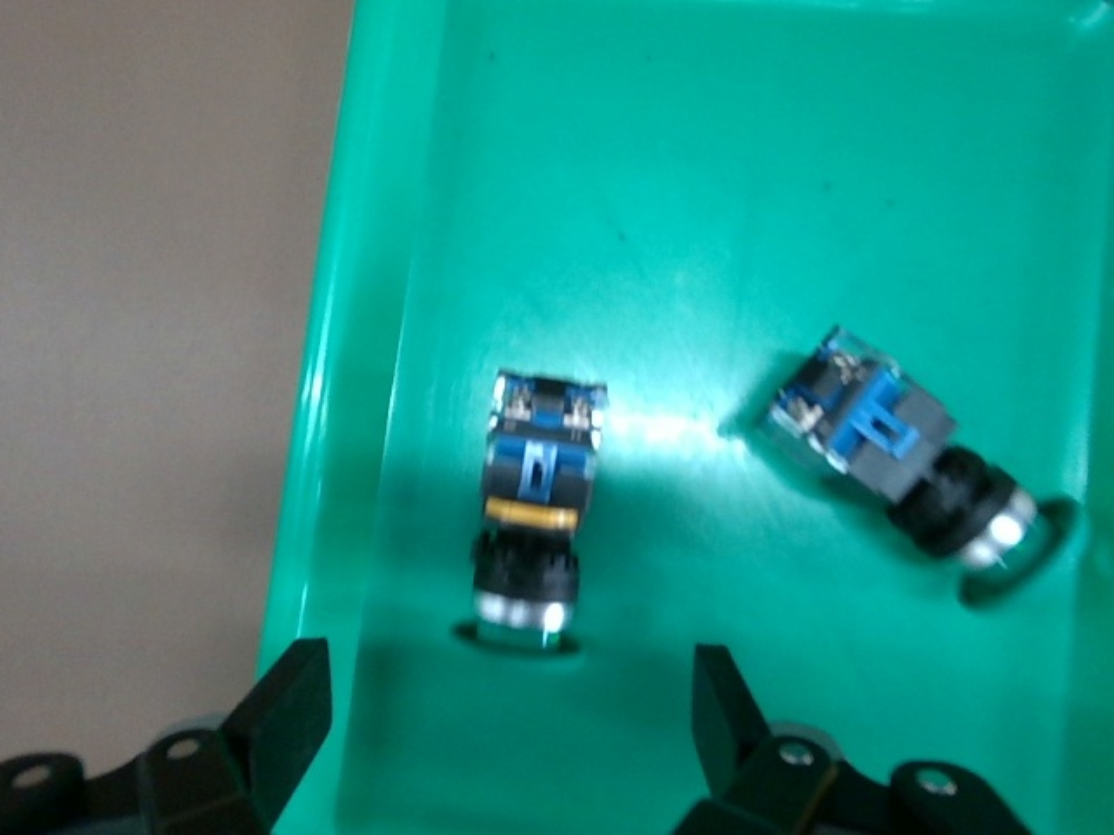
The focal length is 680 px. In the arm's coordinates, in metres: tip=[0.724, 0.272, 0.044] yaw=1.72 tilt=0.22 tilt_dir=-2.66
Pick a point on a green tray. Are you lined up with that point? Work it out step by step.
Green tray: pixel (639, 195)
Where the gripper would land: (536, 627)
Offset right in the image ≈ 0.034 m
Offset up in the image ≈ 0.134 m
Image right, in the arm's axes = (cos(yaw), sin(yaw)) = (cos(1.72), sin(1.72)) = (-0.149, 0.989)
Image up, in the arm's axes = (-sin(yaw), cos(yaw)) = (-0.989, -0.149)
Move = offset right × image right + offset up × image up = 0.034 × (-0.149, 0.989) + 0.134 × (-0.989, -0.149) = (-0.138, 0.014) m
Target = tip + move = (0.724, 0.272) + (-0.138, 0.014) = (0.586, 0.286) m
Distance to move = √((-0.138)² + 0.014²) = 0.139 m
Lined up (within 0.02 m)? 0.139 ≥ 0.02, so no
